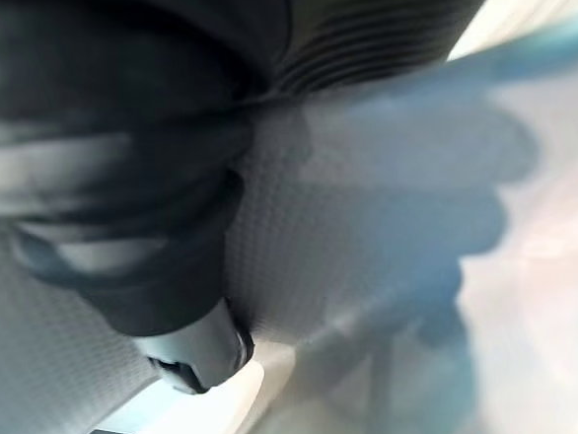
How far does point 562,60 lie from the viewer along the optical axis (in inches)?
2.59

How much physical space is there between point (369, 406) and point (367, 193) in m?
0.07

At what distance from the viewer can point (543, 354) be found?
9.1 centimetres

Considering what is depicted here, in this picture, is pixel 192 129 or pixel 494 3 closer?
pixel 192 129

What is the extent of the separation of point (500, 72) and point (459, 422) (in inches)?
3.60

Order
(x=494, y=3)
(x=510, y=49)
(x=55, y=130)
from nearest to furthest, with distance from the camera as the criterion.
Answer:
(x=55, y=130), (x=510, y=49), (x=494, y=3)

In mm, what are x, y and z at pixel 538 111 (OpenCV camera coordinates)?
(56, -24, 71)

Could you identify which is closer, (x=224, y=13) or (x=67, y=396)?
(x=224, y=13)

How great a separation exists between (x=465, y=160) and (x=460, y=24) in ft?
0.13

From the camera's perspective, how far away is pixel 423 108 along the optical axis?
65 millimetres

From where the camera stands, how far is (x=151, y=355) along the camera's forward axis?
0.06 meters

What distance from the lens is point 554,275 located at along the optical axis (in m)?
0.10

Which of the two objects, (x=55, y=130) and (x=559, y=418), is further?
(x=559, y=418)

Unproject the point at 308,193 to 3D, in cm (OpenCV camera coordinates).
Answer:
(0.4, -0.5, 6.9)

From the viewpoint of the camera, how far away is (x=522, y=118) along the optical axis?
72 millimetres

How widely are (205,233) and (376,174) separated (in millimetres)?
42

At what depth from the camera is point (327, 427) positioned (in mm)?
103

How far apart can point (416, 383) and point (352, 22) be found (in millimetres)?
102

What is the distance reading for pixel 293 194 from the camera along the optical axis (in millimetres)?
68

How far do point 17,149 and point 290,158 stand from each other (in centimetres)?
4.4

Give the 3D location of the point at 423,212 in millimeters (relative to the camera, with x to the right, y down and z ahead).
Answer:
(36, -1, 82)

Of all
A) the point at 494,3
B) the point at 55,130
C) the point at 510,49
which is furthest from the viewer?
the point at 494,3

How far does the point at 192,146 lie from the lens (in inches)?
1.63
